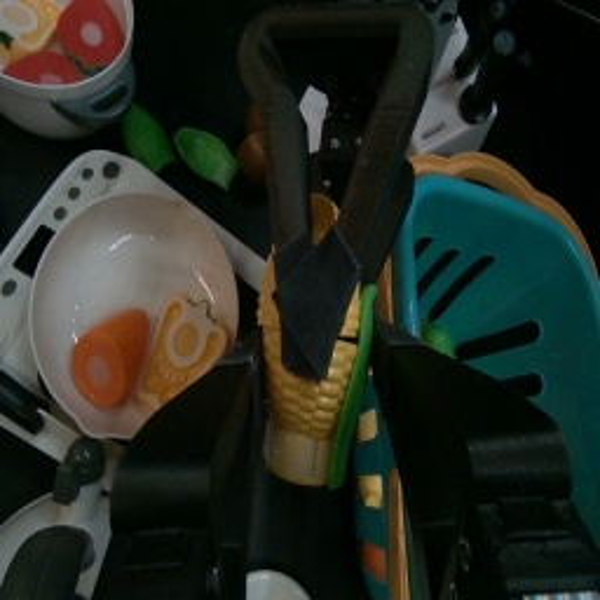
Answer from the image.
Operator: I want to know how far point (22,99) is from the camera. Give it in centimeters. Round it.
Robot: 24 cm
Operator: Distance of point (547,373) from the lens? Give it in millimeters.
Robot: 283 mm
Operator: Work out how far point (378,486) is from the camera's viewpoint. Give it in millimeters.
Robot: 238 mm
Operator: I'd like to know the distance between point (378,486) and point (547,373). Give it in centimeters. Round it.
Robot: 16 cm
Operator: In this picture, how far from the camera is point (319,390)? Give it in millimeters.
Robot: 113 mm
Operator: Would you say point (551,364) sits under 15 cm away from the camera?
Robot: no
